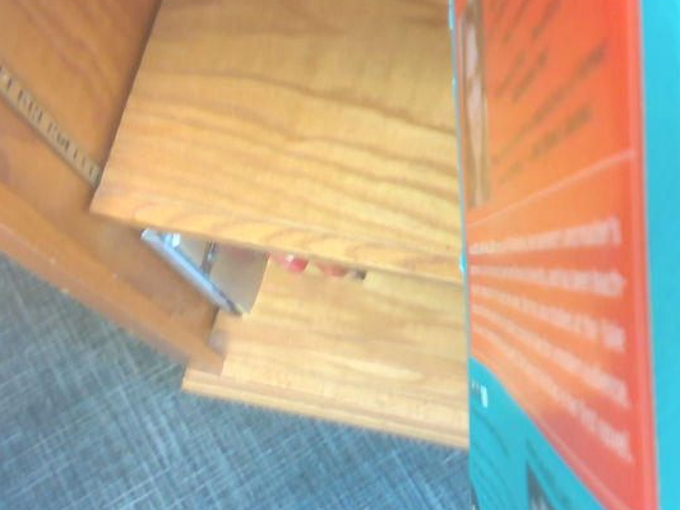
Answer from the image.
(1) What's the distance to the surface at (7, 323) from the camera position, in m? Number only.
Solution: 0.959
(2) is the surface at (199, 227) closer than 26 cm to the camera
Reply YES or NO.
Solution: NO
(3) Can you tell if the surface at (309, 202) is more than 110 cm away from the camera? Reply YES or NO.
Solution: NO
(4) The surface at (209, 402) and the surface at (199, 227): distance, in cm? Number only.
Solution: 44.0
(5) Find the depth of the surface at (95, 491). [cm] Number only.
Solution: 89.2
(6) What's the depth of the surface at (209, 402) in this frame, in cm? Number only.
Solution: 90.8
